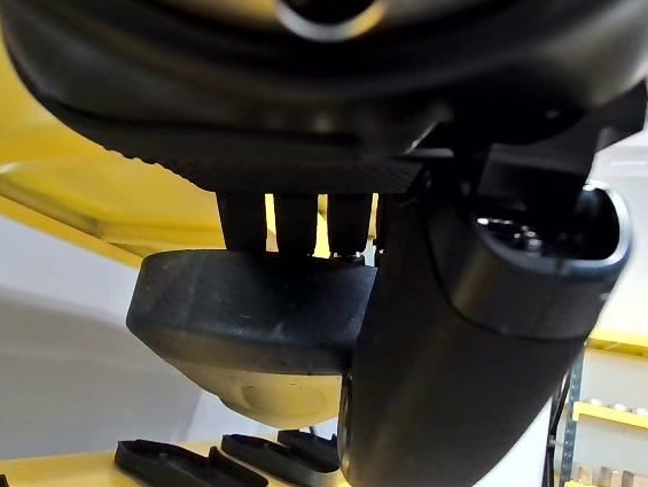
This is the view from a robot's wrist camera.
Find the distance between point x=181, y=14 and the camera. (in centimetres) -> ~5.0 centimetres
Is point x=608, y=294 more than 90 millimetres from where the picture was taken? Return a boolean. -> false
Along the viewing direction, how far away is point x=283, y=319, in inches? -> ~4.1 inches
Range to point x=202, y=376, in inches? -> ~4.8 inches
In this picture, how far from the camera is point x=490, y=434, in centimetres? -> ~7.7 centimetres
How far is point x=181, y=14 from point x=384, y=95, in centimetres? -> ~3.1 centimetres
